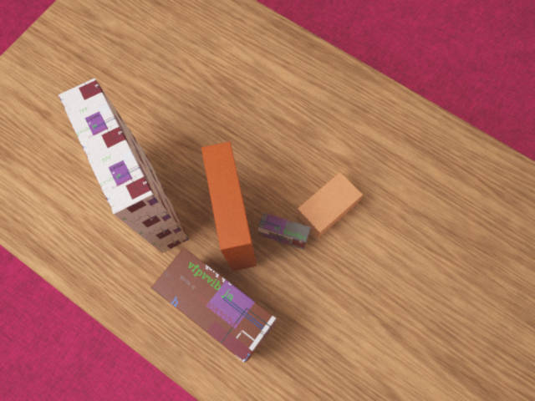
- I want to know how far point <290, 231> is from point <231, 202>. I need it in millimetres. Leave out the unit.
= 152
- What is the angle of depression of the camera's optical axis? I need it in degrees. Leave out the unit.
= 73
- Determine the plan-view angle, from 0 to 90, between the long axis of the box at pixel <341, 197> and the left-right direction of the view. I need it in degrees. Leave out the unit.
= 41
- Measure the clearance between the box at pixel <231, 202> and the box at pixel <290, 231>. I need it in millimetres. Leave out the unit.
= 15
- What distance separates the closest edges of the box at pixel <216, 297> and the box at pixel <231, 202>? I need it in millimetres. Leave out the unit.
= 23
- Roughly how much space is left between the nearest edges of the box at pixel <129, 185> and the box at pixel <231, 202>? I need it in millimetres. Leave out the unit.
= 63
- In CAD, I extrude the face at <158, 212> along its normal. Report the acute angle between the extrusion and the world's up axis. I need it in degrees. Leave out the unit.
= 90
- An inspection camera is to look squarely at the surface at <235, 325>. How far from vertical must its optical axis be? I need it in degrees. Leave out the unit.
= 0
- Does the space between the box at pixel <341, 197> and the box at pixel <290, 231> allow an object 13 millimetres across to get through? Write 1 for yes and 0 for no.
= 0
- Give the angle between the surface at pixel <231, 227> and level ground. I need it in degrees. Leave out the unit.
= 0
